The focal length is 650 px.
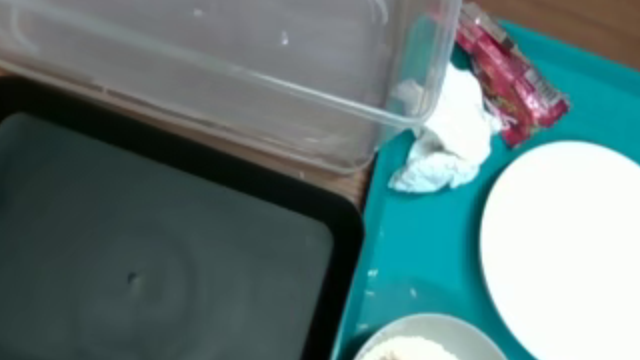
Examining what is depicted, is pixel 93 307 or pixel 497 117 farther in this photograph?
pixel 497 117

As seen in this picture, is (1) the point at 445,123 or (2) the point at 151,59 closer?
(2) the point at 151,59

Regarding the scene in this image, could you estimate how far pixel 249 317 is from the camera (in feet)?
1.434

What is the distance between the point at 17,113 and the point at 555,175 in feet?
1.330

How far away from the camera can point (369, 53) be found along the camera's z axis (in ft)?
1.715

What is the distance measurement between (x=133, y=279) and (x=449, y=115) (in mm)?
254

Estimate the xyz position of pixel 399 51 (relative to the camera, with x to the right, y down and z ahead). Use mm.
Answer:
(61, -100, 510)

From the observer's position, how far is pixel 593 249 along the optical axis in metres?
0.518

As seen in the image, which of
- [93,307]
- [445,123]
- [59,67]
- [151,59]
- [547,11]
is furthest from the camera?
[547,11]

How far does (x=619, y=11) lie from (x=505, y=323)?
0.326 metres

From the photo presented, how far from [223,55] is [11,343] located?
0.248 meters

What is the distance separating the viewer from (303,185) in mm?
471

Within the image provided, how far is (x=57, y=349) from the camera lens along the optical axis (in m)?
0.401

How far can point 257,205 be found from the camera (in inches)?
18.20

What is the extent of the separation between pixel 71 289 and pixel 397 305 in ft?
0.731

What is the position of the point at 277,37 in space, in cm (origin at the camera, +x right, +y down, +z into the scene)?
(-3.4, -11.1, 50.6)

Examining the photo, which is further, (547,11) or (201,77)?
(547,11)

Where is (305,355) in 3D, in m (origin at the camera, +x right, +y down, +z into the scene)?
(-0.011, 0.118, 0.439)

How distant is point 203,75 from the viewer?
1.292ft

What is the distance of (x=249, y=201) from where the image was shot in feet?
1.514

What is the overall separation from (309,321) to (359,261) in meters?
0.054

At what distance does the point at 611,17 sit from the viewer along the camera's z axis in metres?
0.605

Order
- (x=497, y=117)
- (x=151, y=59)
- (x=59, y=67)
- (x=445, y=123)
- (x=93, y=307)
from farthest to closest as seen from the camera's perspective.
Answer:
1. (x=497, y=117)
2. (x=445, y=123)
3. (x=59, y=67)
4. (x=93, y=307)
5. (x=151, y=59)
